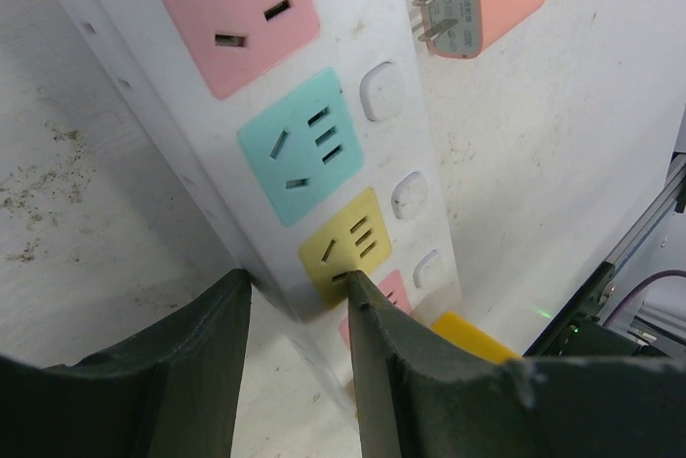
The distance from the fingertips to the white power strip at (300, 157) is 5 cm.
